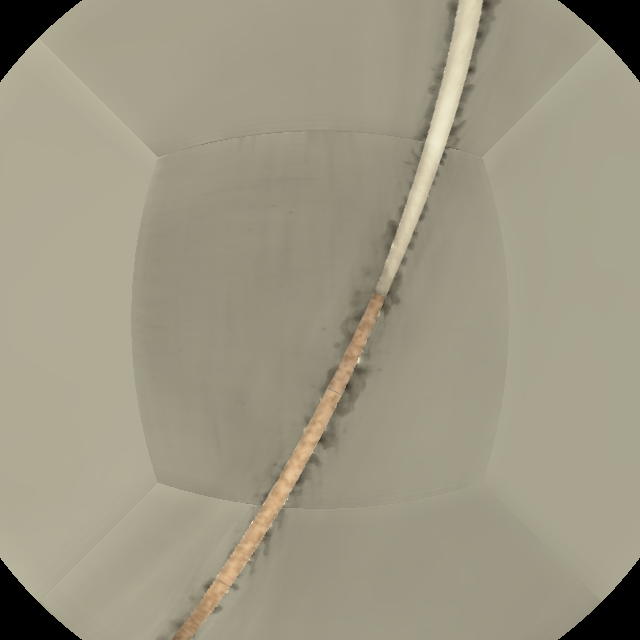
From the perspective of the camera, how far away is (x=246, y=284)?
9.1 centimetres

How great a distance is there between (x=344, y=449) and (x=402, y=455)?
5.76 inches

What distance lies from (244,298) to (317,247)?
0.07 meters

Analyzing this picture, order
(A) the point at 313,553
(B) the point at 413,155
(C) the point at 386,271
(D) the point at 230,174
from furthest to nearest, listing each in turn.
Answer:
(C) the point at 386,271, (B) the point at 413,155, (A) the point at 313,553, (D) the point at 230,174

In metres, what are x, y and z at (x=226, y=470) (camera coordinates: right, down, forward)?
(-0.078, 0.125, 0.162)

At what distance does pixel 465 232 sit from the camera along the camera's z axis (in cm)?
11.0

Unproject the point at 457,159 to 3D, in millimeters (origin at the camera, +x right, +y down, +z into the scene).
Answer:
(179, -209, 228)

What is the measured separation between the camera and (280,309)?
0.14 meters

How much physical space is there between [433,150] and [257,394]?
3.398ft

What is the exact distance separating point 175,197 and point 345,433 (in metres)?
0.27

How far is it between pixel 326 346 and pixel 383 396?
0.25m

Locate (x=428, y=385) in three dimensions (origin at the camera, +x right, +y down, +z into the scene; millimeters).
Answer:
(41, 25, 82)

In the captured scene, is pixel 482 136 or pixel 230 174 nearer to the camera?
pixel 230 174

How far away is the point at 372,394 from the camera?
0.686 feet

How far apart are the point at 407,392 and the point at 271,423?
0.639 ft

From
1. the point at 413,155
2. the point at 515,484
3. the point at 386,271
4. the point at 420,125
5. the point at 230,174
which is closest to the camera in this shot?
the point at 515,484

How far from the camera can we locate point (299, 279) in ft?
0.48

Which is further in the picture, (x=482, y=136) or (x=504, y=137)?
(x=482, y=136)

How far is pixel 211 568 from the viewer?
0.32m

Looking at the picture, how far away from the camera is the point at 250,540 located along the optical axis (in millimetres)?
734

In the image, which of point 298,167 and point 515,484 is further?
point 298,167

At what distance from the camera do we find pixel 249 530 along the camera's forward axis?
0.76 metres

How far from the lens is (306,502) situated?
228 millimetres
